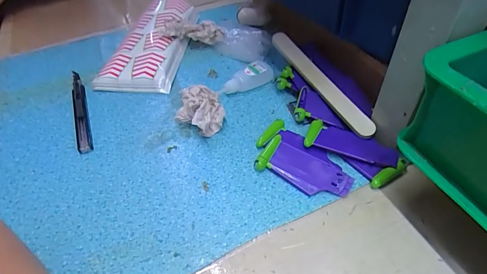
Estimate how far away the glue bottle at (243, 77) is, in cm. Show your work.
Edges: (218, 92), (273, 71)
True span across the line of sight ≈ 7.7 cm
Span in pixels = sqrt((273 - 218)^2 + (92 - 71)^2) = 59 px
Focal length ≈ 320 px
Depth = focal length * true span / span in pixels = 320 * 7.7 / 59 = 41.8 cm
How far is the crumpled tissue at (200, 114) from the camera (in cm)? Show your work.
Edges: (180, 92), (224, 117)
True span across the line of sight ≈ 5.7 cm
Span in pixels = sqrt((224 - 180)^2 + (117 - 92)^2) = 51 px
Depth = focal length * true span / span in pixels = 320 * 5.7 / 51 = 35.8 cm
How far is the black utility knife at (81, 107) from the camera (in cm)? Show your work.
Edges: (75, 72), (85, 153)
True span across the line of sight ≈ 10.2 cm
Span in pixels = sqrt((85 - 75)^2 + (153 - 72)^2) = 82 px
Depth = focal length * true span / span in pixels = 320 * 10.2 / 82 = 39.8 cm
